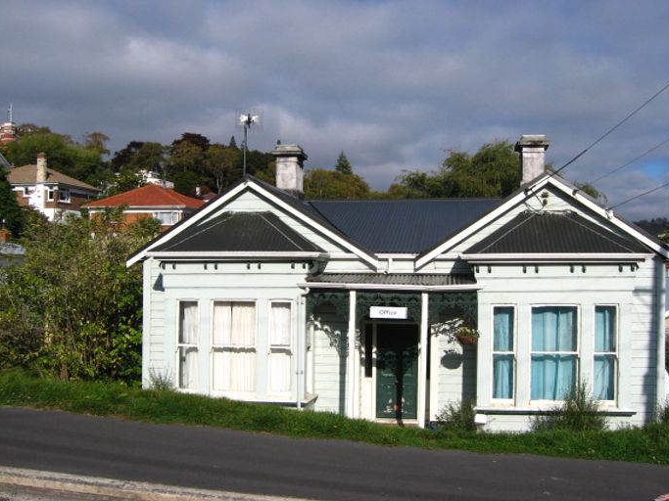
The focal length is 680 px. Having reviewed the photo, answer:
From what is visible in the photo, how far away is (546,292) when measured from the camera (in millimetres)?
12356

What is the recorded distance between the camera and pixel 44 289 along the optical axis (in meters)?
14.9

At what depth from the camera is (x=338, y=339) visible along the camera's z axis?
13.8m

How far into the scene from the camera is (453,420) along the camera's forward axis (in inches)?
479

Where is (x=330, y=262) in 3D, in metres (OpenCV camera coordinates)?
(-0.08, 0.25, 13.78)

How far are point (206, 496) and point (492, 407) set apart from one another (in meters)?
6.36

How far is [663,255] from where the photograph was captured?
486 inches

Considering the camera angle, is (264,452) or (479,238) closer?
(264,452)

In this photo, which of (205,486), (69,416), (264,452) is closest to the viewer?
(205,486)

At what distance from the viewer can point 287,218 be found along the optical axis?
14066 mm

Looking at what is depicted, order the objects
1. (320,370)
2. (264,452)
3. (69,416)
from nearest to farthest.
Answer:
(264,452) → (69,416) → (320,370)

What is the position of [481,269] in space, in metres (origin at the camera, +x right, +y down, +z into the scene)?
(2.73, 0.35, 12.54)

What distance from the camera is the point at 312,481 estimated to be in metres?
8.43

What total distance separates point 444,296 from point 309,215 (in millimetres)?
3201

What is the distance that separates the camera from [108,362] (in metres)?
14.6

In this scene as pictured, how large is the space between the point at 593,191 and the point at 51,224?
3917 cm

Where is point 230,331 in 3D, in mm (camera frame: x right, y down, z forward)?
(-2040, 1589, 13412)

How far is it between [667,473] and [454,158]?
47.1 m

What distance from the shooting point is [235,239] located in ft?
44.2

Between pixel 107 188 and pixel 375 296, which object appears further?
pixel 107 188

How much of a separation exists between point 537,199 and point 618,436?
196 inches

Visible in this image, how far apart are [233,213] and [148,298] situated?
2493 millimetres

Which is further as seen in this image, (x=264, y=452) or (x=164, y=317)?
(x=164, y=317)
